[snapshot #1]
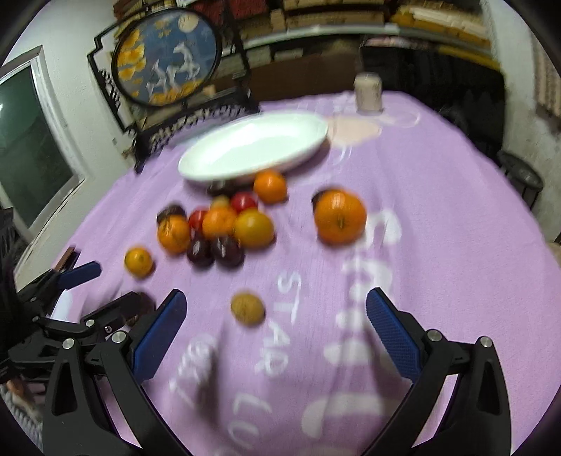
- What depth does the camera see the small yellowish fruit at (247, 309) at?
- Maybe 14 cm.
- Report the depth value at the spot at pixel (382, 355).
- The spot at pixel (382, 355) sits about 11 cm away.
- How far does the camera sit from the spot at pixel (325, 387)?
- About 11 cm.
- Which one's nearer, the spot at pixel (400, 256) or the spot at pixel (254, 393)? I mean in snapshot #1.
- It looks like the spot at pixel (254, 393) is nearer.
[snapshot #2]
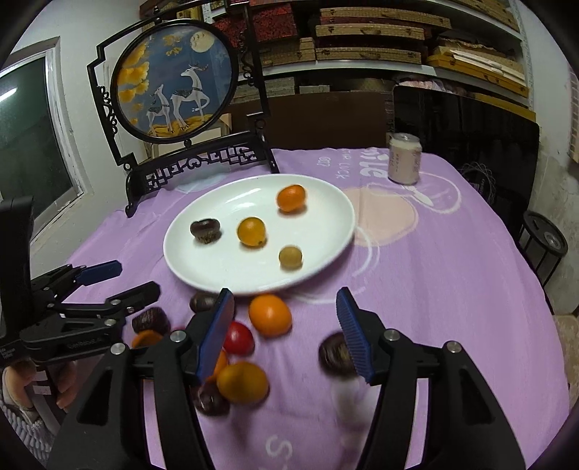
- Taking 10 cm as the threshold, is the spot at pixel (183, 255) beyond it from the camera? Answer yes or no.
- yes
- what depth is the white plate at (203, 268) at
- 26 cm, roughly.
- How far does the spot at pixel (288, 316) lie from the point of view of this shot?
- Close to 18 cm.
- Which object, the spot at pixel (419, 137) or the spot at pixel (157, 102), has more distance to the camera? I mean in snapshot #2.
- It would be the spot at pixel (419, 137).
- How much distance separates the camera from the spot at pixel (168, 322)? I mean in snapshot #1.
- The depth is 8 cm.
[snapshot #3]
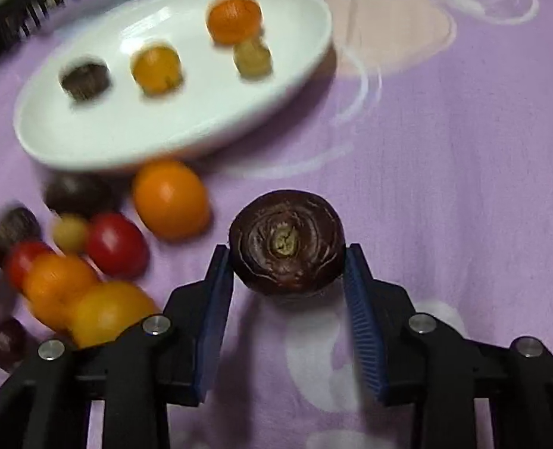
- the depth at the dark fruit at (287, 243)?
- Around 12 cm.
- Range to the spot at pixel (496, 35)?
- Around 22 cm.
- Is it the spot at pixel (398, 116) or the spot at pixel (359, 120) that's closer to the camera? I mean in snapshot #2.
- It's the spot at pixel (398, 116).
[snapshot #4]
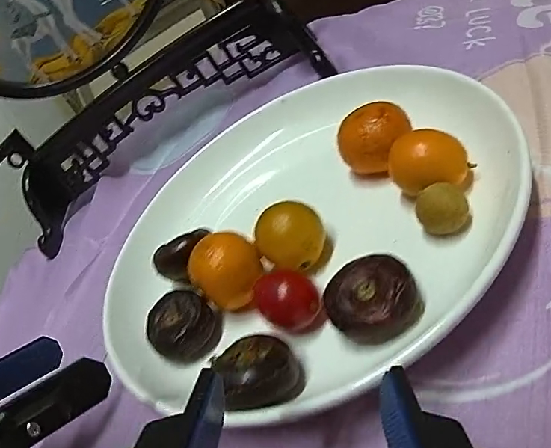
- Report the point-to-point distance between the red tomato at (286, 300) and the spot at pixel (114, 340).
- That's roughly 11 cm.
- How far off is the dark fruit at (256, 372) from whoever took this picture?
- I'd say 17 cm.
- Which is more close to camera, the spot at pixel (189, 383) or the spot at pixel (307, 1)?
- the spot at pixel (189, 383)
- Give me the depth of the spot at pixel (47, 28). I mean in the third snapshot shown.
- 42 cm from the camera.
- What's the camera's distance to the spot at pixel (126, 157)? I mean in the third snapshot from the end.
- Around 42 cm.
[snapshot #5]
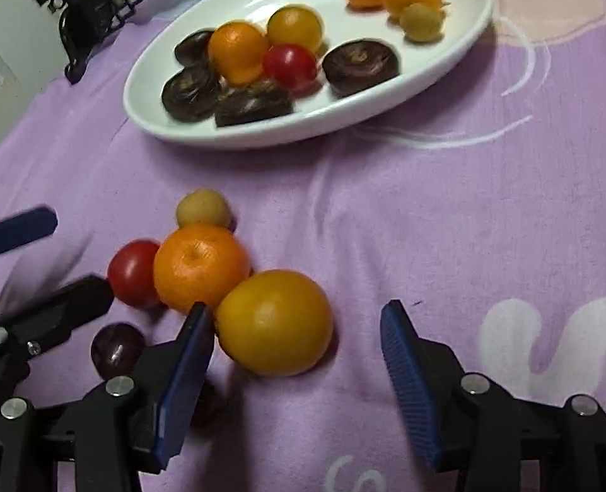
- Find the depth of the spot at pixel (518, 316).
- Approximately 11 cm.
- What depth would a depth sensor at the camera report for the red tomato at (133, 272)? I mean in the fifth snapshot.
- 15 cm.
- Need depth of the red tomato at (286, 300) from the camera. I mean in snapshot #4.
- Its depth is about 20 cm.
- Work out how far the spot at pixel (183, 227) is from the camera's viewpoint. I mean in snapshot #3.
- Approximately 17 cm.
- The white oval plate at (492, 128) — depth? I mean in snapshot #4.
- 22 cm from the camera.
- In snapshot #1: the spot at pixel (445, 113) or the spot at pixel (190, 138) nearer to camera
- The spot at pixel (190, 138).
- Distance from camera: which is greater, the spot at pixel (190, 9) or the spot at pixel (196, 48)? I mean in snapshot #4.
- The spot at pixel (190, 9), I'd say.
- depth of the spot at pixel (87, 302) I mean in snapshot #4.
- Maybe 36 cm.
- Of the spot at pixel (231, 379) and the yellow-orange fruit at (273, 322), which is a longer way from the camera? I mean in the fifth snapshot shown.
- The more distant is the spot at pixel (231, 379).
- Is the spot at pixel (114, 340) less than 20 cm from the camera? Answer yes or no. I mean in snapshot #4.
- no
